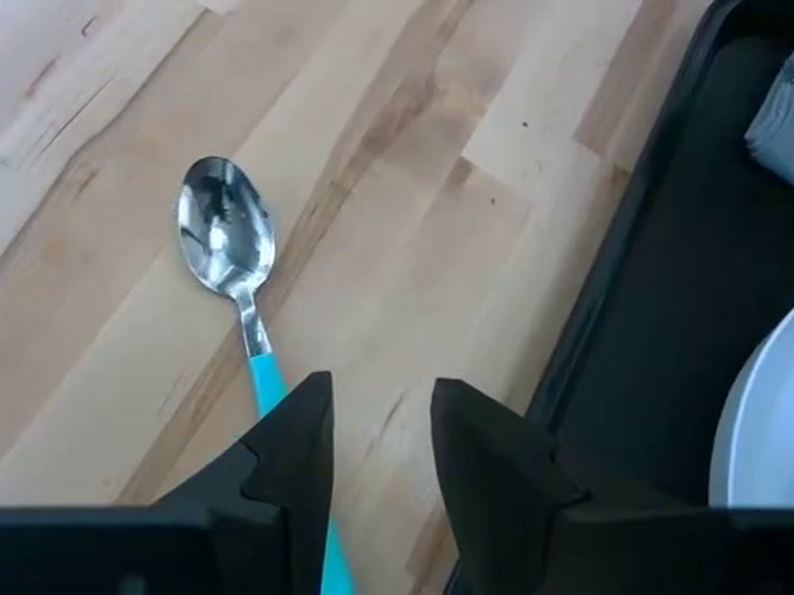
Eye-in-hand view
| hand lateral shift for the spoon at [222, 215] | Left 6cm. |
